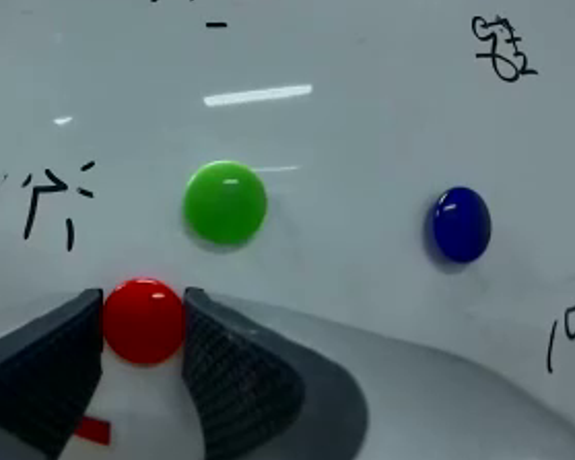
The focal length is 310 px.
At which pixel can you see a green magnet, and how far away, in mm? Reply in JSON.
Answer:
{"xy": [225, 203], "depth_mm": 110}

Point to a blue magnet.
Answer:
(462, 225)

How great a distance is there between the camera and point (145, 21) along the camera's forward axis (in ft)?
0.371

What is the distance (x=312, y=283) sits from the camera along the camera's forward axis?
12.3cm

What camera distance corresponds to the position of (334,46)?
0.134m

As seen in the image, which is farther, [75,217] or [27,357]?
[75,217]

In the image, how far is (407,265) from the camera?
13.2 centimetres

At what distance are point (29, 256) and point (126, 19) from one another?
0.393ft

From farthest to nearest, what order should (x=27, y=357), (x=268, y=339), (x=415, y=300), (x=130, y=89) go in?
(x=415, y=300) > (x=130, y=89) > (x=268, y=339) > (x=27, y=357)

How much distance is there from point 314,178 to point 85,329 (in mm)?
98

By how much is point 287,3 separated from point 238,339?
0.144 m

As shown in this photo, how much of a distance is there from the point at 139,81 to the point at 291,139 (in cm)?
6.9

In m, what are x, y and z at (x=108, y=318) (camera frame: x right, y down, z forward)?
(-0.061, 0.036, 0.104)

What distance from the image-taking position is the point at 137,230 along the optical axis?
0.355ft

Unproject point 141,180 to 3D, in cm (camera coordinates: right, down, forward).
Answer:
(-5.4, -1.7, 10.9)

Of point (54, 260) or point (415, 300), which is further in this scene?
point (415, 300)

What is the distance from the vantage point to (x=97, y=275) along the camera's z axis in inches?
4.08

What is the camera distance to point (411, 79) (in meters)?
0.141

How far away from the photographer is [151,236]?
0.109m

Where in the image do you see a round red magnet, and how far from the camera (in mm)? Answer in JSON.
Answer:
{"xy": [147, 320], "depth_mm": 109}
